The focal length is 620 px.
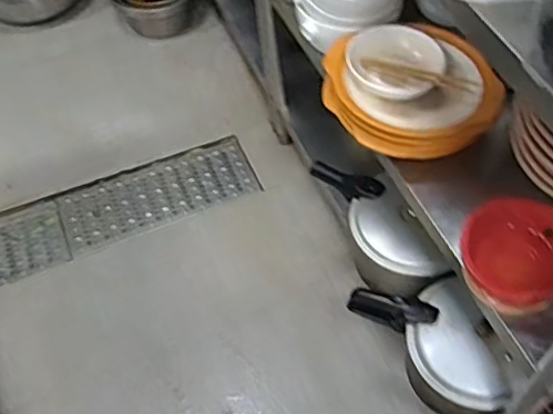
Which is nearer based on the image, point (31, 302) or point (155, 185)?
point (31, 302)

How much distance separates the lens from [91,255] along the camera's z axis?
1.893 m

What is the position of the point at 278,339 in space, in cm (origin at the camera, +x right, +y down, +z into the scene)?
(1.1, 36.4, 168.9)

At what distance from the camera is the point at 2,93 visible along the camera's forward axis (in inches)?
98.20

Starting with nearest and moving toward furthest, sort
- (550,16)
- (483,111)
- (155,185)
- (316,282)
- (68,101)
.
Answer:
1. (550,16)
2. (483,111)
3. (316,282)
4. (155,185)
5. (68,101)

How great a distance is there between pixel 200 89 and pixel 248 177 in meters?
0.532

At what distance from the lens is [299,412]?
1.562 metres

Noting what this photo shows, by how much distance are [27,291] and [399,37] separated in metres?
1.246

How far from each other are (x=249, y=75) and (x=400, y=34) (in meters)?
1.126

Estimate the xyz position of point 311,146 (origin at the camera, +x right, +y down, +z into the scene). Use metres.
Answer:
(0.114, -0.178, 1.888)

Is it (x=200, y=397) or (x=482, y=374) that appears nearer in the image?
(x=482, y=374)

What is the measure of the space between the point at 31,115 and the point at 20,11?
45.3 cm

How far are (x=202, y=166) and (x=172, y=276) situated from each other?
429 millimetres

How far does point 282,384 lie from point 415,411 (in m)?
0.350

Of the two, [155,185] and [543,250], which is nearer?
[543,250]

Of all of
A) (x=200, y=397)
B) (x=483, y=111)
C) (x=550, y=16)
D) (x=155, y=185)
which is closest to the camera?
(x=550, y=16)

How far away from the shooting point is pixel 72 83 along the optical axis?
2.514 meters

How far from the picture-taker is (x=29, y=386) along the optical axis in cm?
162.1

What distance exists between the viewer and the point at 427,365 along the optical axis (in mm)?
1209

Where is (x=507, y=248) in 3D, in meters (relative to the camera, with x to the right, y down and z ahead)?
(0.387, 0.070, 1.001)

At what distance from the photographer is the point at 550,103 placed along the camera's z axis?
649mm

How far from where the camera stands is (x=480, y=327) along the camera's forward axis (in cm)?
121.7

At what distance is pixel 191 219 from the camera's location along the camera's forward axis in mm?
1937
